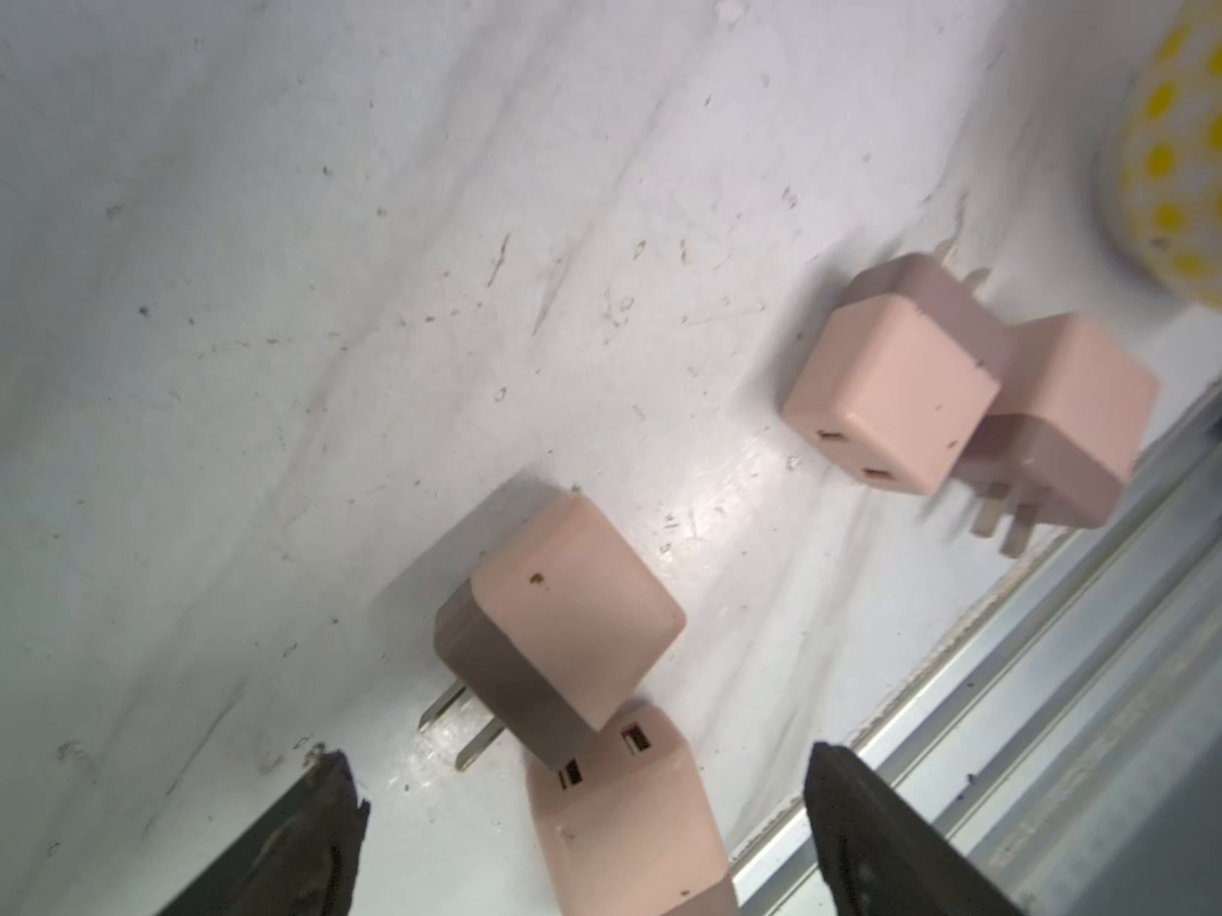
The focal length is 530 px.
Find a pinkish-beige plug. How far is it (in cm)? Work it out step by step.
Position in the image: (627, 833)
Edge pixels: (546, 863), (711, 811)
Apparent size = √((711 - 546)² + (863 - 811)²) = 173 px
Real size ≈ 4.0 cm
Distance = focal length × real size / apparent size = 530 × 4.0 / 173 = 12.3 cm
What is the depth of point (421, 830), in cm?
13.4
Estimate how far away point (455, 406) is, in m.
0.127
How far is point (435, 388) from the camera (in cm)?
12.6
